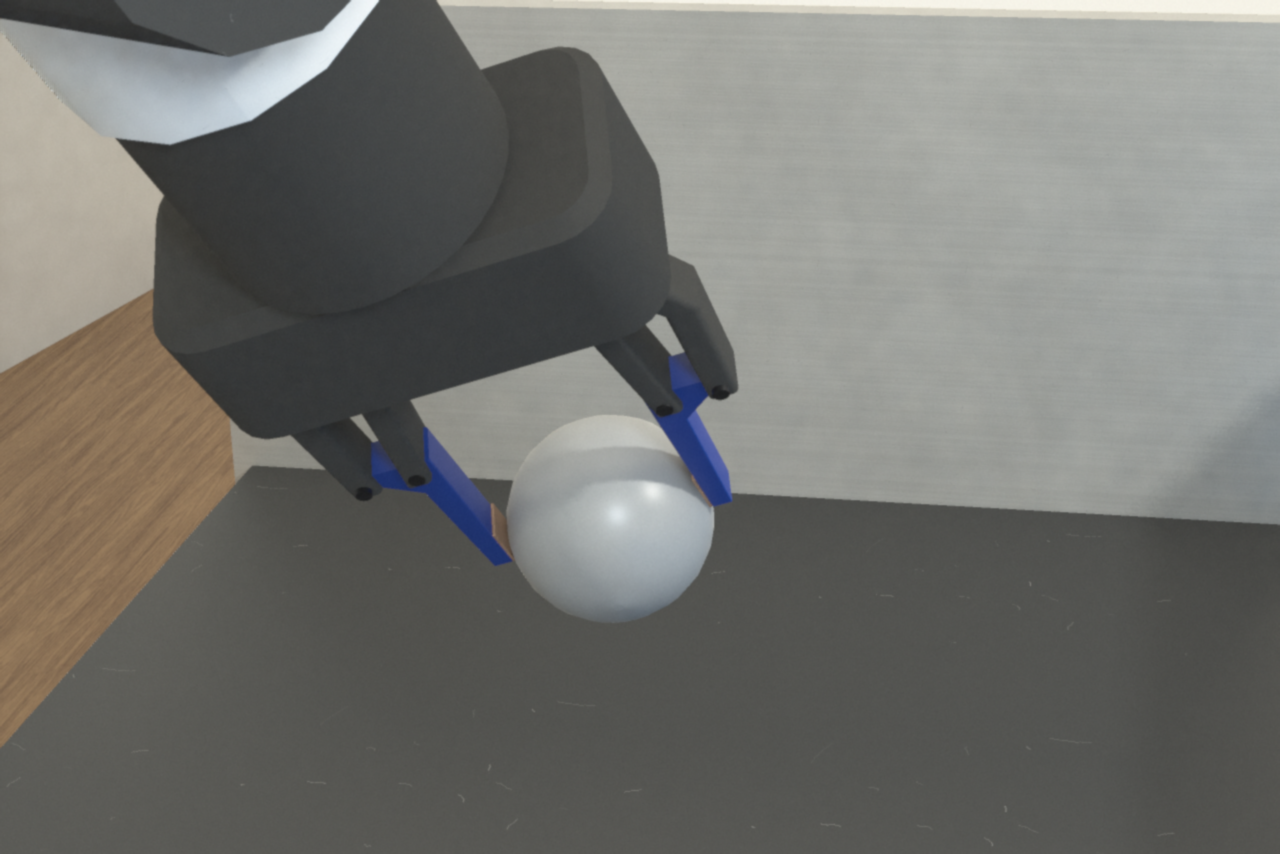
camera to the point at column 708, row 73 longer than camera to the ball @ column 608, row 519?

Yes

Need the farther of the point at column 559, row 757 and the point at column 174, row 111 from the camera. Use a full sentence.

When the point at column 559, row 757 and the point at column 174, row 111 are compared by camera distance, the farther is the point at column 559, row 757.

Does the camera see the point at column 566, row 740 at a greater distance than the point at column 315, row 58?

Yes

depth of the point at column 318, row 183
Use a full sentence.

Measured from the camera, the point at column 318, row 183 is 49.4 centimetres away.

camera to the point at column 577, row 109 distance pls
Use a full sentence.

The camera depth at the point at column 577, row 109 is 53.8 centimetres.

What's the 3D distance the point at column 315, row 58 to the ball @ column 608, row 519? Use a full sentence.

Between the point at column 315, row 58 and the ball @ column 608, row 519, the distance is 20.4 centimetres.

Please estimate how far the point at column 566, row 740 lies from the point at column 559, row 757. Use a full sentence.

Measured point to point, the point at column 566, row 740 and the point at column 559, row 757 are 1.7 centimetres apart.

